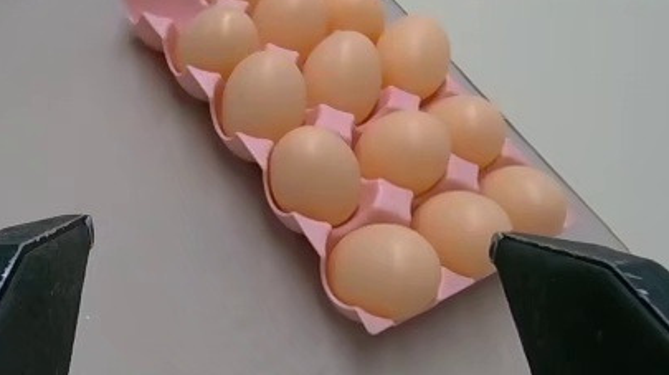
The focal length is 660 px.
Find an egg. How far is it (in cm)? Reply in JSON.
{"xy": [382, 270], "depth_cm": 24.7}
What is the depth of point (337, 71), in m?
0.31
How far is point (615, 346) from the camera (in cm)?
7.2
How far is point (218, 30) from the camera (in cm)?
31.6
